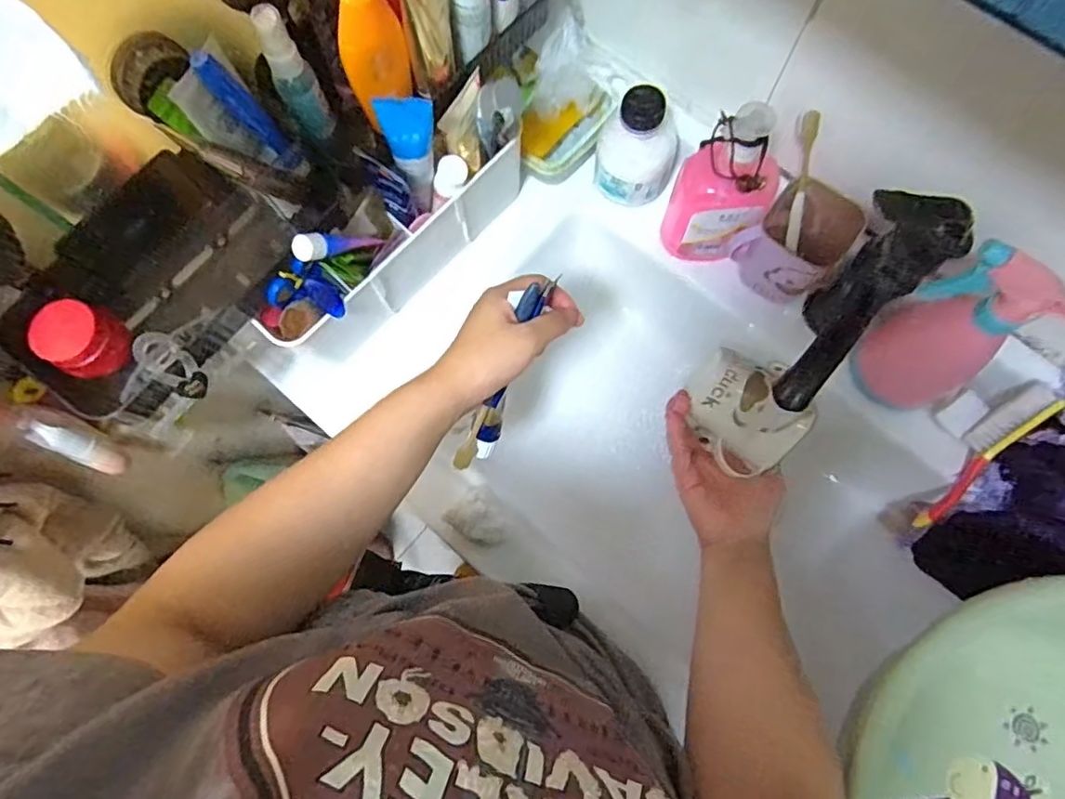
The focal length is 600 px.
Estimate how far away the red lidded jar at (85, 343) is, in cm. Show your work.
Opposite edges: (29, 321), (130, 358)
Actual span ≈ 8.3 cm
Span in the image = √((130 − 29)² + (358 − 321)²) = 108 px
Depth = focal length × actual span / span in the image = 600 × 8.3 / 108 = 46.1 cm
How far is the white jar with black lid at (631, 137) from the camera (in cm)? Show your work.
Opposite edges: (659, 88), (616, 203)
Actual span ≈ 12.2 cm
Span in the image = √((659 − 616)² + (203 − 88)²) = 123 px
Depth = focal length × actual span / span in the image = 600 × 12.2 / 123 = 59.5 cm
